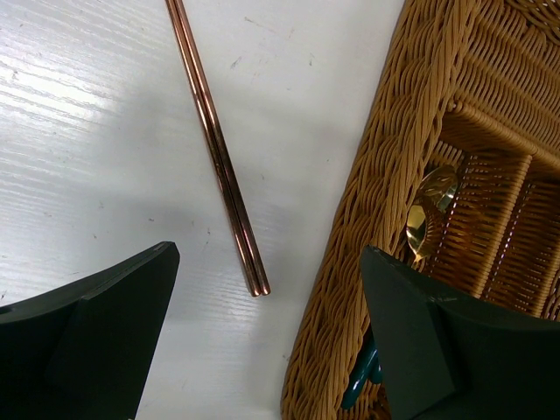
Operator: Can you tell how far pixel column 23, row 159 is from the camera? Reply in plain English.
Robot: The z-distance from the camera to pixel column 23, row 159 is 17.0 centimetres.
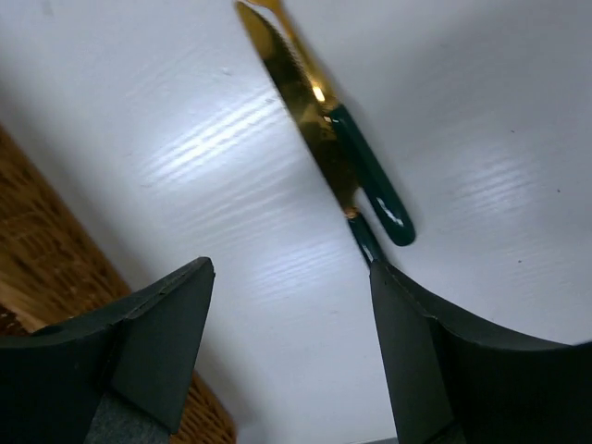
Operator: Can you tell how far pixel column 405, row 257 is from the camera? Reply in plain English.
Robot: The z-distance from the camera to pixel column 405, row 257 is 20.4 centimetres.
